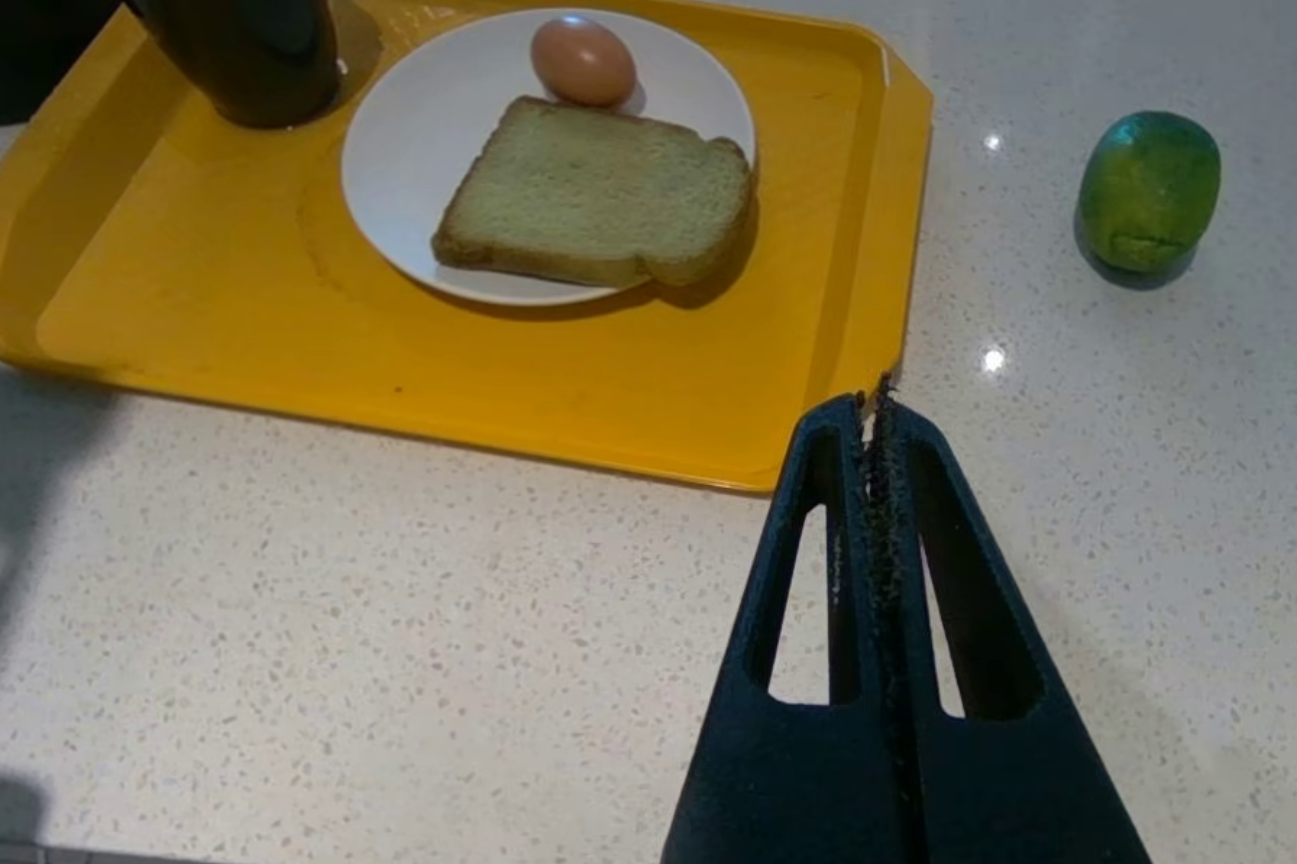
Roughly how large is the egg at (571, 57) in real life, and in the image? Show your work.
Real span ≈ 5.5 cm
Endpoints: (532, 44), (636, 79)
Span in the image = √((636 − 532)² + (79 − 44)²) = 110 px
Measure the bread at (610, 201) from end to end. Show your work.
Real span ≈ 13.9 cm
Endpoints: (464, 177), (744, 224)
Span in the image = √((744 − 464)² + (224 − 177)²) = 284 px
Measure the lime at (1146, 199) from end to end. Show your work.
Real span ≈ 7.2 cm
Endpoints: (1129, 269), (1168, 114)
Span in the image = √((1168 − 1129)² + (269 − 114)²) = 160 px
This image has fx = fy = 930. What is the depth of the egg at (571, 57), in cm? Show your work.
Distance from the camera = focal length × real span / span in the image = 930 × 5.5 / 110 = 46.5 cm
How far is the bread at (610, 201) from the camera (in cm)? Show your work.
Distance from the camera = focal length × real span / span in the image = 930 × 13.9 / 284 = 45.5 cm
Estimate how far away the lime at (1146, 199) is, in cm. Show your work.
Distance from the camera = focal length × real span / span in the image = 930 × 7.2 / 160 = 41.9 cm
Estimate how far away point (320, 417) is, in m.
0.396
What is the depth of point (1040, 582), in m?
0.383
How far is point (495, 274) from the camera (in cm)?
43.3
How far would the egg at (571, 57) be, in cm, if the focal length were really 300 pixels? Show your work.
Distance from the camera = focal length × real span / span in the image = 300 × 5.5 / 110 = 15.0 cm
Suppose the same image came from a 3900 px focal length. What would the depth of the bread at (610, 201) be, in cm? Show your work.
Distance from the camera = focal length × real span / span in the image = 3900 × 13.9 / 284 = 190.9 cm
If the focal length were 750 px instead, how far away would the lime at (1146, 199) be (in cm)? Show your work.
Distance from the camera = focal length × real span / span in the image = 750 × 7.2 / 160 = 33.8 cm
